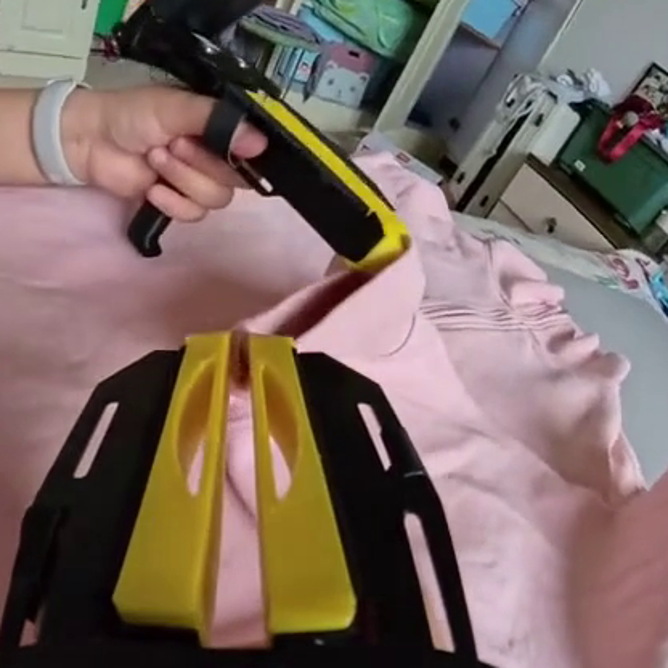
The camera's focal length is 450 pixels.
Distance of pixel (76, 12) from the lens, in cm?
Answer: I'd say 147.3 cm.
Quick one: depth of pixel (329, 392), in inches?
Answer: About 4.0 in from the camera.
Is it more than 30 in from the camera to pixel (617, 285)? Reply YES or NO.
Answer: YES.
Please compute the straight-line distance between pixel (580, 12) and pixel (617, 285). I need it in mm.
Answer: It's about 1900 mm.
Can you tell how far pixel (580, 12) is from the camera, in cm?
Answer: That's 198.5 cm.
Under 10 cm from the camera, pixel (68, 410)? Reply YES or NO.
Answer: NO.
